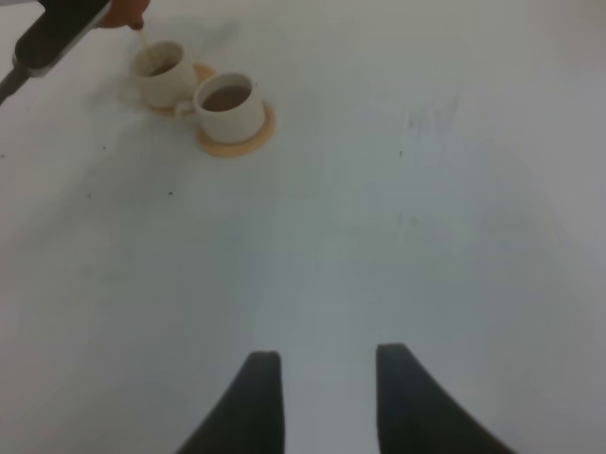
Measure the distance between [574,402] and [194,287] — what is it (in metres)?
0.235

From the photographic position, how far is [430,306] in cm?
34.4

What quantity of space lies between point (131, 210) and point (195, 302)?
0.109 metres

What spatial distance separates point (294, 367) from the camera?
0.335 meters

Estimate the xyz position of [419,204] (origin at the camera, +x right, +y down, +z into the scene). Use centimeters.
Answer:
(8.2, -1.8, 39.4)

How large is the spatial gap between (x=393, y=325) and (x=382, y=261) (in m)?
0.048

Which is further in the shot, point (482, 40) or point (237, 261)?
point (482, 40)

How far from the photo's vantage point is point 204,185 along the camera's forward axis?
17.46 inches

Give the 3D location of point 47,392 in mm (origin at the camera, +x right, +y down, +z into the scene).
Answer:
(-155, 100, 353)

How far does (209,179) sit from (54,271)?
0.131m

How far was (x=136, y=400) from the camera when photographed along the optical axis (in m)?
0.339

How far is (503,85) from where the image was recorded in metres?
0.455

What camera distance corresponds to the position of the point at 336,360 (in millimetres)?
333

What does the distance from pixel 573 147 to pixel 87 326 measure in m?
0.354

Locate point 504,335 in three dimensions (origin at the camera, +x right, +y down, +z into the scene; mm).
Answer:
(115, 59, 325)

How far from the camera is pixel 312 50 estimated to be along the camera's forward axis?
0.531m

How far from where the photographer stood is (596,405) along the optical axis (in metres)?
0.294

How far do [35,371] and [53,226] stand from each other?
0.405 ft

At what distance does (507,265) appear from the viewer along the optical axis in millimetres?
353

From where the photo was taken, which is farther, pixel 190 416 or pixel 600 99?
pixel 600 99
